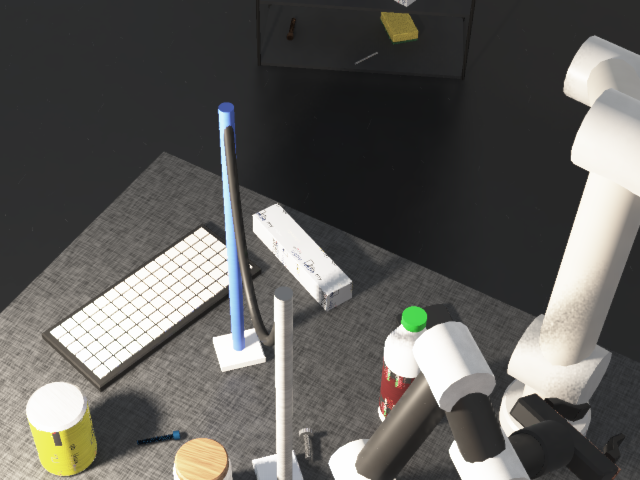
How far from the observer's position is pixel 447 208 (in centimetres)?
266.7

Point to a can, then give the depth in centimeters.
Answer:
[62, 428], 141.2 centimeters

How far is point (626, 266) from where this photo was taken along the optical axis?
2.558 m

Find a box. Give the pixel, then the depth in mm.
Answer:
(302,257), 1699 mm

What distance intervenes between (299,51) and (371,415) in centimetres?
163.9

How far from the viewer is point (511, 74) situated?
9.826 feet

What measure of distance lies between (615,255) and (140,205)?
80.5 centimetres

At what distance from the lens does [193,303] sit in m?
1.664

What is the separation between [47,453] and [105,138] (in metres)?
1.456

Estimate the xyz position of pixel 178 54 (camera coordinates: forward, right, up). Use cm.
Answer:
(302.4, -36.7, 48.1)

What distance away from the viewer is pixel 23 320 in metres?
1.659

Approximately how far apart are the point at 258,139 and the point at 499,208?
60.1cm

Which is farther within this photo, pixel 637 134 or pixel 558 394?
pixel 558 394

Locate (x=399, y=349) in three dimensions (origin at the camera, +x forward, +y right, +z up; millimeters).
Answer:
(1436, 98, -135)

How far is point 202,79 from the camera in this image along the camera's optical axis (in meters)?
2.958

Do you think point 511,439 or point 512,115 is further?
point 512,115

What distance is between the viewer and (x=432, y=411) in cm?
119.8

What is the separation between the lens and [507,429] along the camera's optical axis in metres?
1.529

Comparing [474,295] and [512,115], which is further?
[512,115]
